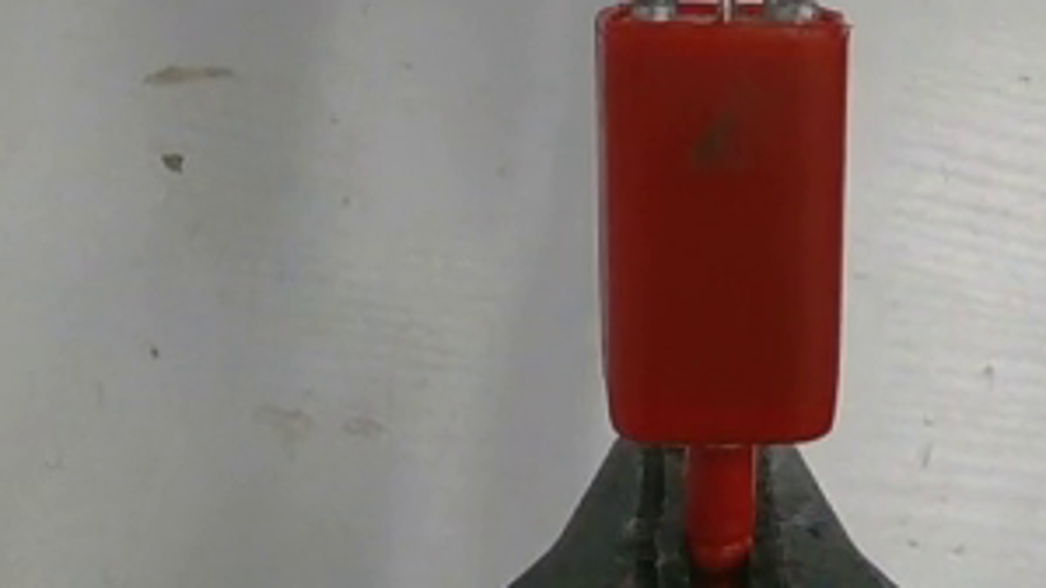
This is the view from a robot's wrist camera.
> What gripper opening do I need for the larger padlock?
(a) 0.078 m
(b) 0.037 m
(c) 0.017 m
(c) 0.017 m
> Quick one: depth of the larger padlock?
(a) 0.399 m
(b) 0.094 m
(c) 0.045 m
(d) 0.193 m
(b) 0.094 m
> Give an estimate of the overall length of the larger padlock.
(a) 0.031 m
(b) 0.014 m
(a) 0.031 m
